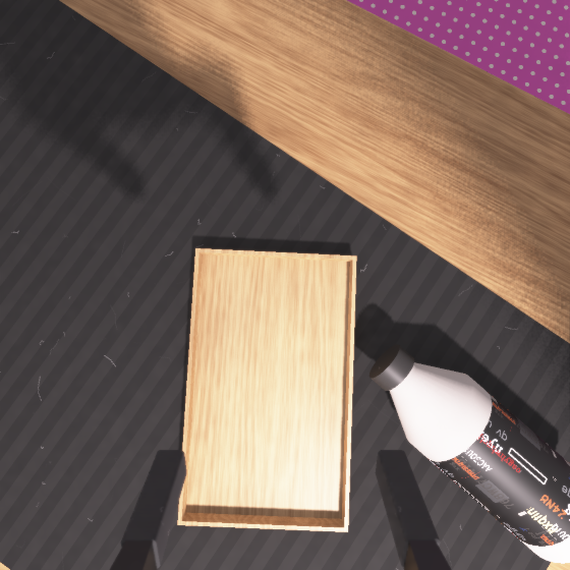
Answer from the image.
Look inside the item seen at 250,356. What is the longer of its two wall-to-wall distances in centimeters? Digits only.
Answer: 19.1
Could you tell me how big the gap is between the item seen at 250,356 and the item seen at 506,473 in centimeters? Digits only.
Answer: 1.3
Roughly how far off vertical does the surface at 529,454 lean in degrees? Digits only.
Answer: 63
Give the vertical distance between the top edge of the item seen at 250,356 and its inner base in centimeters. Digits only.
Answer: 1.1
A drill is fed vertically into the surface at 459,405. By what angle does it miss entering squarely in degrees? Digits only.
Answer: 32
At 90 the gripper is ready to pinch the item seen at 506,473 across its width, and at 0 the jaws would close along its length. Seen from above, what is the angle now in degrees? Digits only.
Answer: 41
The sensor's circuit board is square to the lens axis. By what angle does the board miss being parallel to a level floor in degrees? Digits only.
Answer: 5
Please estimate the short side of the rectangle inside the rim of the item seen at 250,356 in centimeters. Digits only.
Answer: 11.5
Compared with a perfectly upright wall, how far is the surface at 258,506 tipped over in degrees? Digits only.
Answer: 90
